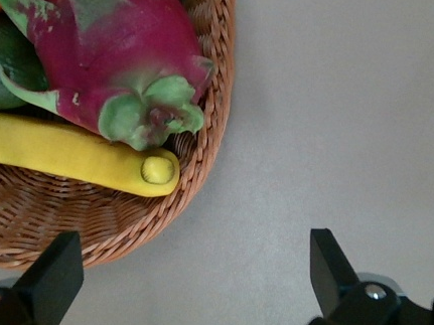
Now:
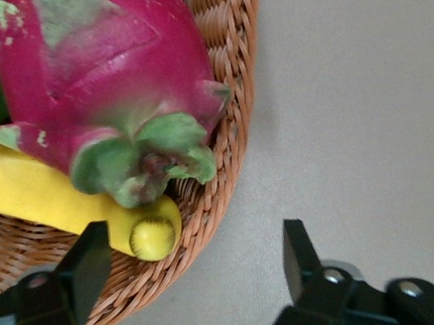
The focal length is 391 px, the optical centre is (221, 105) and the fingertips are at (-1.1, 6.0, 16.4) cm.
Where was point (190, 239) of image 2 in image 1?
[187, 184]
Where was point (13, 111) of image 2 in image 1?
[53, 79]
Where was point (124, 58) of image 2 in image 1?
[134, 38]
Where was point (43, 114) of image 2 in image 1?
[77, 80]
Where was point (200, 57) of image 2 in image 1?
[191, 39]
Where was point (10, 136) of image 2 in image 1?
[51, 99]
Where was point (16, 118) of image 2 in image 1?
[56, 84]
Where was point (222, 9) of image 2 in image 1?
[207, 4]
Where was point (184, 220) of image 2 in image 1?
[182, 170]
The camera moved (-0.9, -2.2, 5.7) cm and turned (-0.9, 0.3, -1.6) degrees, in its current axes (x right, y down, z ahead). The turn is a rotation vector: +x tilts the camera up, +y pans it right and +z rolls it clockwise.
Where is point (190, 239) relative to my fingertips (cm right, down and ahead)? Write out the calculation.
In image 1: (187, 184)
Lens distortion: small
With the camera's turn undone = (187, 184) rotated by (0.9, -0.3, 1.6) degrees = (183, 177)
Parallax in y = 177 - 239 = -62 px
Pixels from centre = 177 - 105 = 72 px
Depth = (focal length * move down - pixels from centre * move ahead) / parallax = (391 * (-2.2) - 72 * 5.7) / (-62) = (-860.2 - 410.4) / (-62) = -1270.6 / (-62) = 20.5 cm
Right of the camera = (x - centre x) * depth / focal length = (190 - 221) * 20.5 / 391 = -1.6 cm
Down from the camera = (y - centre y) * depth / focal length = (239 - 105) * 20.5 / 391 = 7.0 cm
Offset = (right, down, depth) - fingertips = (-1.6, 7.0, 20.5) - (-1.1, 6.0, 16.4) = (-0.5, 1.0, 4.1) cm
Is that point where the fingertips would close? no
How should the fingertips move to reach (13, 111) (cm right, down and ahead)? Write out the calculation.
In image 1: (53, 79)
Lens distortion: small
With the camera's turn undone = (53, 79) rotated by (0.9, -0.3, 1.6) degrees = (51, 68)
Parallax in y = 68 - 111 = -43 px
Pixels from centre = 68 - 105 = -37 px
Depth = (focal length * move down - pixels from centre * move ahead) / parallax = (391 * (-2.2) - (-37) * 5.7) / (-43) = (-860.2 - (-210.9)) / (-43) = -649.3 / (-43) = 15.1 cm
Right of the camera = (x - centre x) * depth / focal length = (13 - 221) * 15.1 / 391 = -8.0 cm
Down from the camera = (y - centre y) * depth / focal length = (111 - 105) * 15.1 / 391 = 0.2 cm
Offset = (right, down, depth) - fingertips = (-8.0, 0.2, 15.1) - (-1.1, 6.0, 16.4) = (-6.9, -5.8, -1.3) cm
Is that point where the fingertips would close? no
